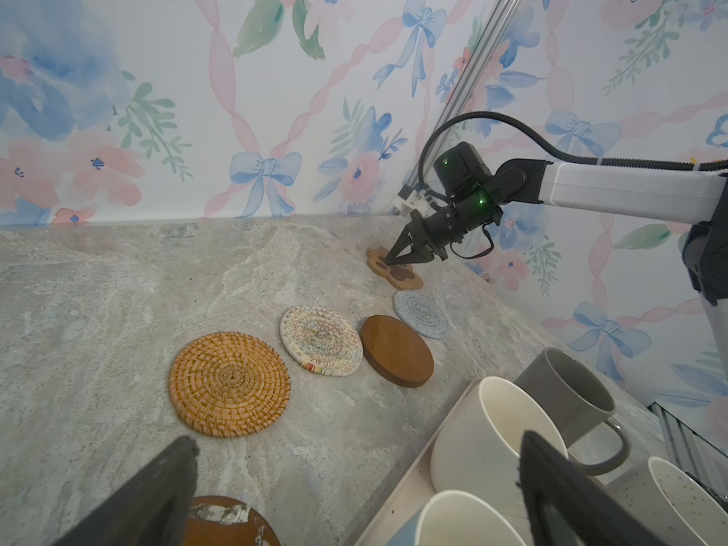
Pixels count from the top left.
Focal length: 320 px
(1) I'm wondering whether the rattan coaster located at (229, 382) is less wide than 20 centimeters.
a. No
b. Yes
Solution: b.
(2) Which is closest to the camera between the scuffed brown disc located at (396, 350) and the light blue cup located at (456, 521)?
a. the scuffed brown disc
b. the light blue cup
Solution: b.
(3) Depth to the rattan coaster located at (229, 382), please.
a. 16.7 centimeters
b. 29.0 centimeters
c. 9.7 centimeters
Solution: b.
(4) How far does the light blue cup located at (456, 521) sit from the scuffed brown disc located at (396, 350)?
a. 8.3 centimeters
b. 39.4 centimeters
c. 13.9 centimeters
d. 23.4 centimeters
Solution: d.
